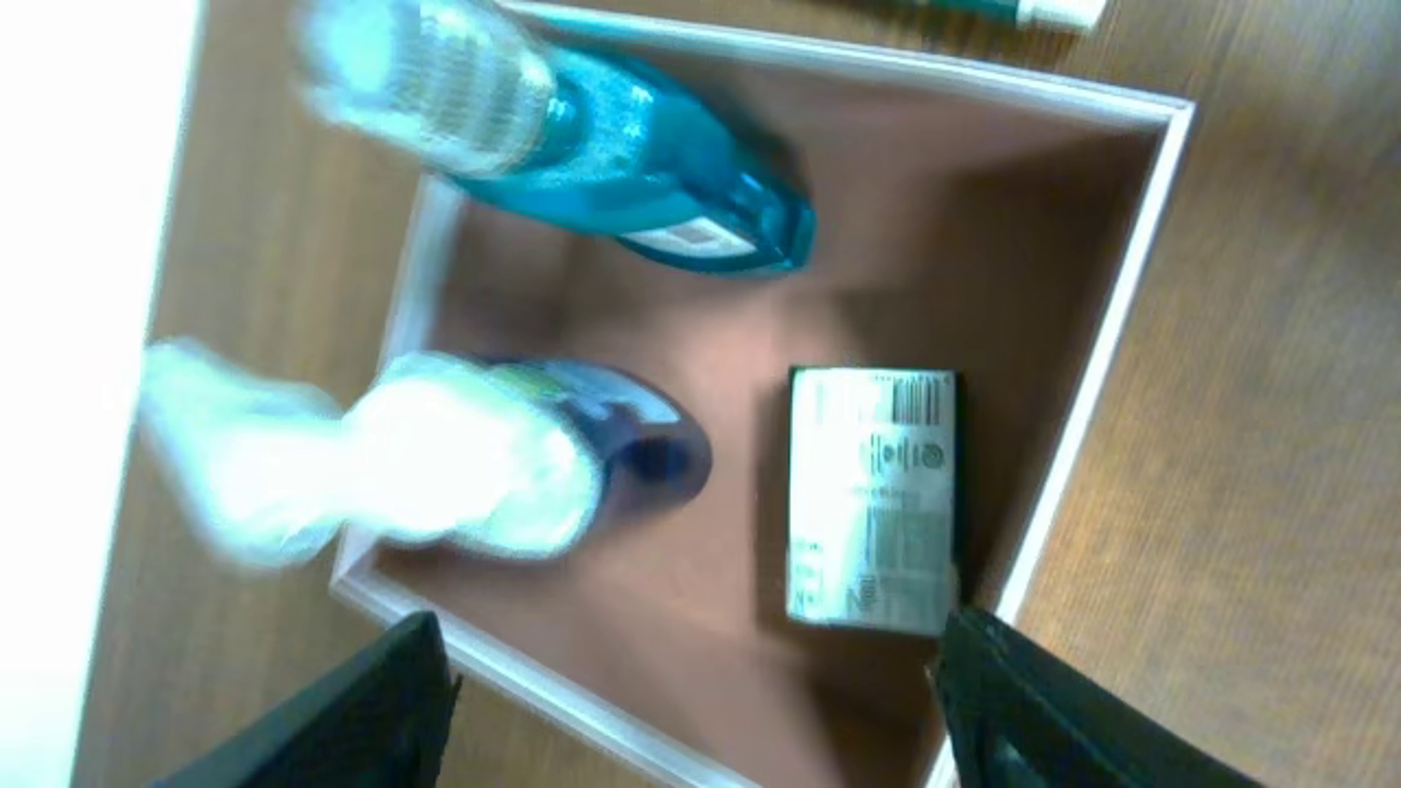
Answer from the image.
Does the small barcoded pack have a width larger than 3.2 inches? No.
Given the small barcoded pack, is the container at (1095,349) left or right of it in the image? right
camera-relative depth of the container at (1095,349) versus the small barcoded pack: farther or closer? closer
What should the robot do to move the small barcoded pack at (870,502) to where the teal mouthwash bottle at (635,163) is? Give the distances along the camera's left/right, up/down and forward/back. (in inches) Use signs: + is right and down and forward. [-2.7, -3.3, -3.4]
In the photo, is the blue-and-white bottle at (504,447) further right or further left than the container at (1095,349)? left
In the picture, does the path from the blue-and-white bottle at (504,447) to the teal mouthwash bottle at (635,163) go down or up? up
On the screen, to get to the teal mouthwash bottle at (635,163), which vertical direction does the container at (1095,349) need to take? up
